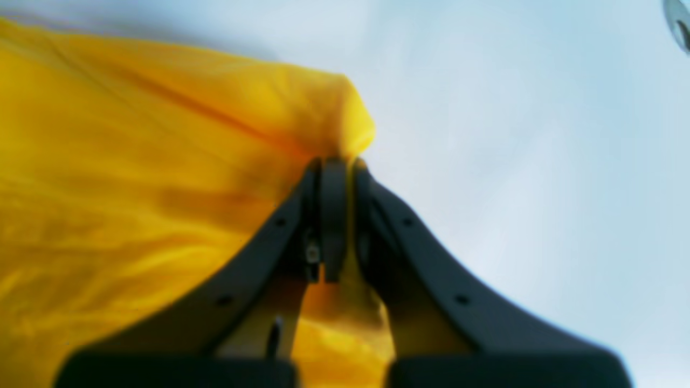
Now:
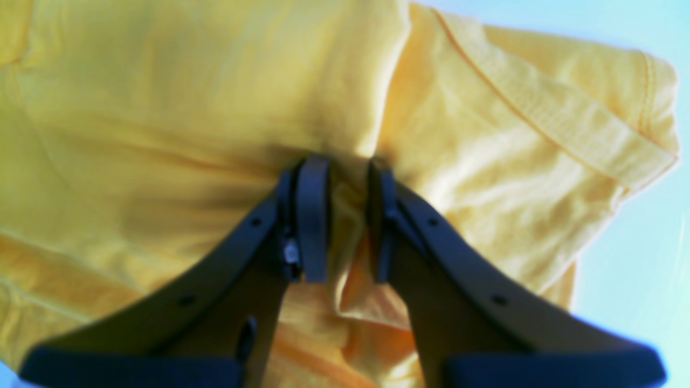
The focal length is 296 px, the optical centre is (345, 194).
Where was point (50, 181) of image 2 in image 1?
out of view
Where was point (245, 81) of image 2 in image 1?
out of view
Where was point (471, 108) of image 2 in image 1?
out of view
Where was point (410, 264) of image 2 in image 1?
on the gripper
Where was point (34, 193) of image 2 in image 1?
out of view
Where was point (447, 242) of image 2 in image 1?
on the gripper
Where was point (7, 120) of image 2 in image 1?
out of view
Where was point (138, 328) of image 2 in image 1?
on the gripper
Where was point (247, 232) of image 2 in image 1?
on the gripper
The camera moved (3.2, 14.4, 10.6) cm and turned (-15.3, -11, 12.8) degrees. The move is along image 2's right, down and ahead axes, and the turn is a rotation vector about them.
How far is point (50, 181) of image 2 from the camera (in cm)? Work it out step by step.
Same point in image 1: out of view, so can't triangulate
Depth ≈ 11.9 cm
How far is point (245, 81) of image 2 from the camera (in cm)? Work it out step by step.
Same point in image 1: out of view, so can't triangulate
Depth ≈ 11.0 cm
